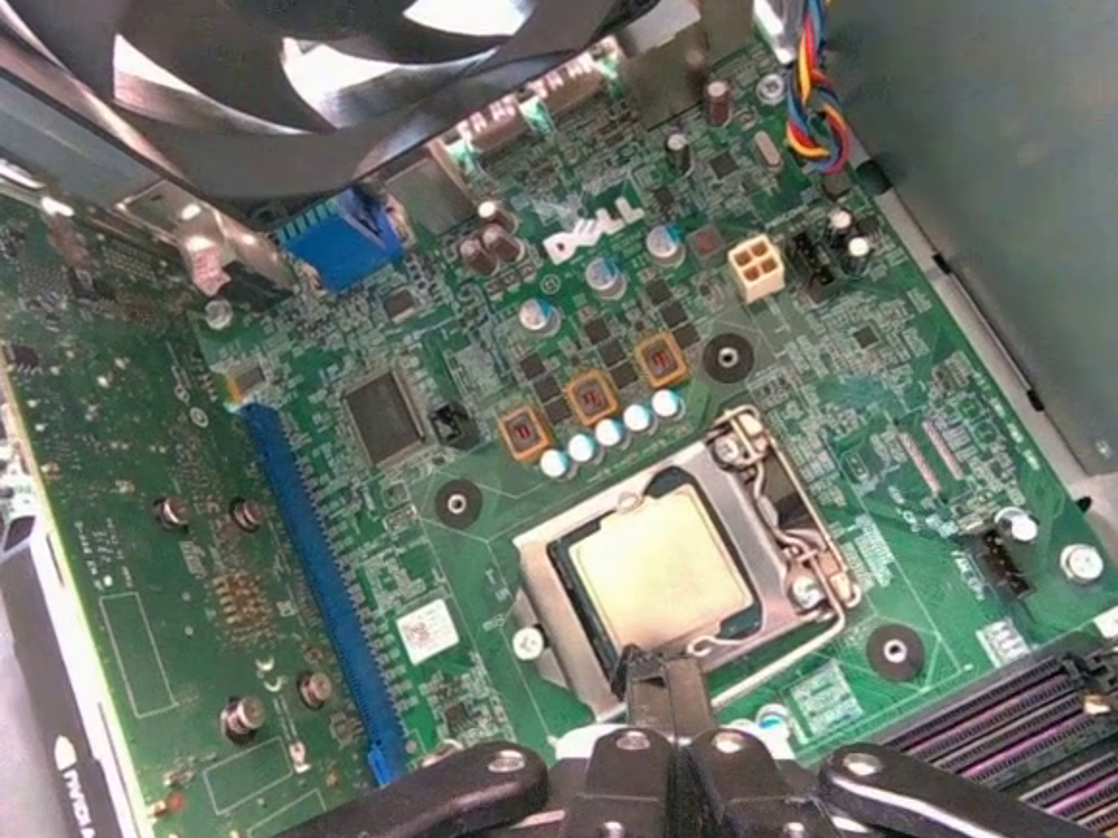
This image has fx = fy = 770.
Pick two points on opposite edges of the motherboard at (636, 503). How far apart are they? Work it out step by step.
Actual span ≈ 18.6 cm
Endpoints: (85, 617), (1019, 425)
Span in pixels = √((1019 - 85)² + (617 - 425)²) = 954 px
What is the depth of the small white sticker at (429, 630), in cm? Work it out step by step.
Actual span ≈ 1.3 cm
Endpoints: (406, 642), (452, 619)
Span in pixels = √((452 - 406)² + (642 - 619)²) = 51 px
Depth = focal length · actual span / span in pixels = 770 · 1.3 / 51 = 19.6 cm
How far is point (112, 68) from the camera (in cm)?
11.3
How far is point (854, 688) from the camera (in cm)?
16.6
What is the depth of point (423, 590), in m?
0.187
